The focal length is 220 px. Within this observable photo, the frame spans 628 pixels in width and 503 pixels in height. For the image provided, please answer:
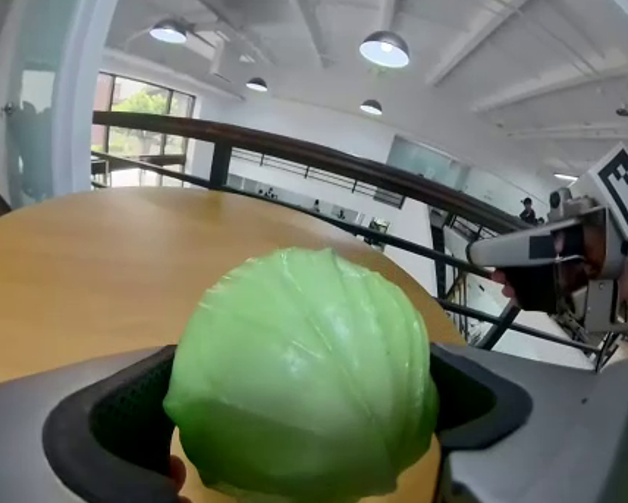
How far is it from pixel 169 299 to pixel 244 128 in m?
0.664

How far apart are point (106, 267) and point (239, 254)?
22.7cm

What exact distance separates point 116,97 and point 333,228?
5.442m

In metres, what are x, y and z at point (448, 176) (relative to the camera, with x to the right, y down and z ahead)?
(4.107, -2.220, 5.950)

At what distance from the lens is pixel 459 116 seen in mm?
4814

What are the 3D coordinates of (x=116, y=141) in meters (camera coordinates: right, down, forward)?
(-4.151, -2.276, 3.316)

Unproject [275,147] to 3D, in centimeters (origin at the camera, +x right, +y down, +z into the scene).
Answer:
(-12.8, -34.7, 67.9)

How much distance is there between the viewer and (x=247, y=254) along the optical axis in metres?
0.410

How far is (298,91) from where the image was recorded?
5286 mm

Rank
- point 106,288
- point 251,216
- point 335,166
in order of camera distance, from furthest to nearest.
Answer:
point 335,166, point 251,216, point 106,288

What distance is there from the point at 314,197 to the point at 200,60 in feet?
15.818

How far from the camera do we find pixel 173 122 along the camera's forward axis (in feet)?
2.289

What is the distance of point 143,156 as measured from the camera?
414.6cm

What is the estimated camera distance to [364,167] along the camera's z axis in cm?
66.1

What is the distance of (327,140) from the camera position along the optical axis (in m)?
5.837

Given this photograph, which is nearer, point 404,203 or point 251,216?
point 251,216

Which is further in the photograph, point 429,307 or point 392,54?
point 392,54

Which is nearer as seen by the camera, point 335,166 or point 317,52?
point 335,166

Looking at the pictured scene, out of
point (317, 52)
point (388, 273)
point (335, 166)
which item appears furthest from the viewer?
point (317, 52)

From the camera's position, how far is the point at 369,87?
491.0cm

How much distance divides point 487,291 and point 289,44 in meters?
7.101

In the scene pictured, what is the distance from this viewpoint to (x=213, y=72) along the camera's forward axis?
295.5 centimetres

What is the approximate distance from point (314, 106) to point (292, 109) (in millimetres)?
642
